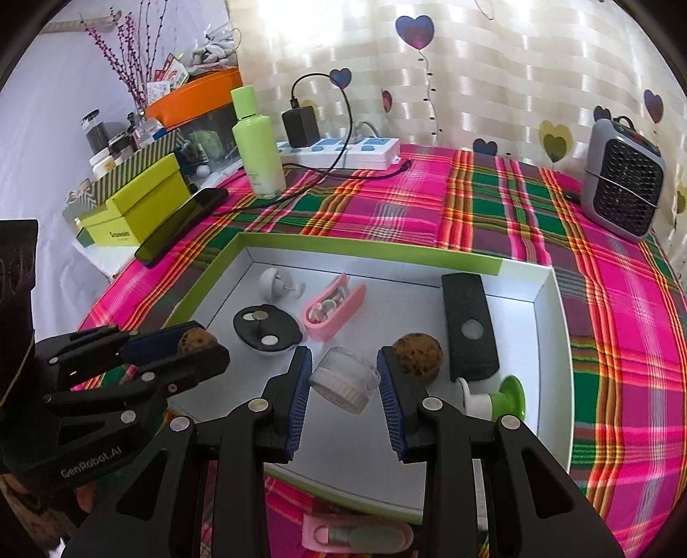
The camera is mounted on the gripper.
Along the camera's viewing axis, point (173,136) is 36.2 cm out.
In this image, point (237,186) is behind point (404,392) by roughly 30.6 cm.
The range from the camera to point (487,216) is 23.1 cm.
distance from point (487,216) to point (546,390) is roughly 18.3 cm
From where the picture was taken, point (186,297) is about 16.7 cm away.
